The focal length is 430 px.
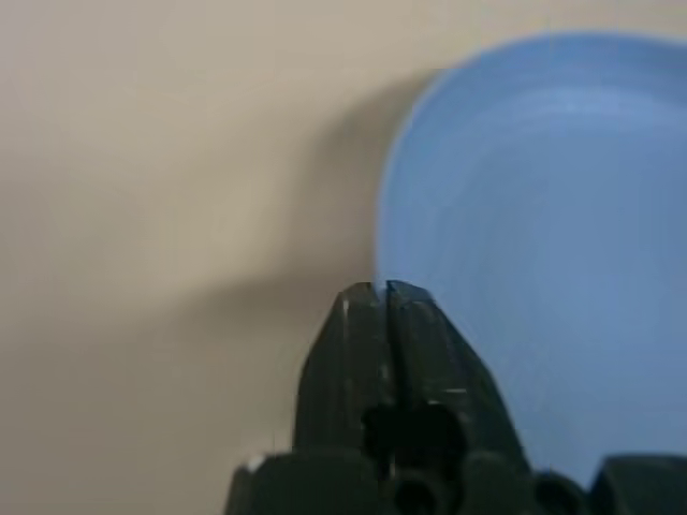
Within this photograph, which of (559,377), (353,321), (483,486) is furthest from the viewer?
(559,377)

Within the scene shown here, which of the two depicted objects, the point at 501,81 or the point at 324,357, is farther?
the point at 501,81

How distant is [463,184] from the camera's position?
13.1 centimetres

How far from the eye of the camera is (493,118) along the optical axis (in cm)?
13.9

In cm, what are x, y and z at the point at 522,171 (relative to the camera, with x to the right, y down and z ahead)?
(5.8, -2.8, 13.6)

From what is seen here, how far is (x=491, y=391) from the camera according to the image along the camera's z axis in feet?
0.225

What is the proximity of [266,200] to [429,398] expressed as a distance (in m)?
0.081

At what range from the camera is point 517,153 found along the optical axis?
0.138 metres

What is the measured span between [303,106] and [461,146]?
52mm

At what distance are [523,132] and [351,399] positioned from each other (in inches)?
4.60

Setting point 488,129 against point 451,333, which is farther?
point 488,129

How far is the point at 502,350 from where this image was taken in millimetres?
117

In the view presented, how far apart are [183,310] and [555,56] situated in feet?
0.463

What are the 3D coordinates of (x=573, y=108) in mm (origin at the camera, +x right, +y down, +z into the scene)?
(81, -53, 147)

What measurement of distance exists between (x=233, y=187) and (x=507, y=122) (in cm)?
9.2

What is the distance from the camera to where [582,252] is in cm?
12.9

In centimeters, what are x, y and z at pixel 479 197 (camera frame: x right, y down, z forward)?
(4.2, -1.9, 13.1)

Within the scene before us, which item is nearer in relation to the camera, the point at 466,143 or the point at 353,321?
the point at 353,321

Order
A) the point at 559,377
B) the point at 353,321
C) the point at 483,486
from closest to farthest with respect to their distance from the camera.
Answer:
the point at 483,486, the point at 353,321, the point at 559,377

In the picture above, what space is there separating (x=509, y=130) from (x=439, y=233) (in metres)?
0.047

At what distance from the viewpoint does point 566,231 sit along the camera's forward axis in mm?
131

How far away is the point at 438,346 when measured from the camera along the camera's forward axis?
0.073m

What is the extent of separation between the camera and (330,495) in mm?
49
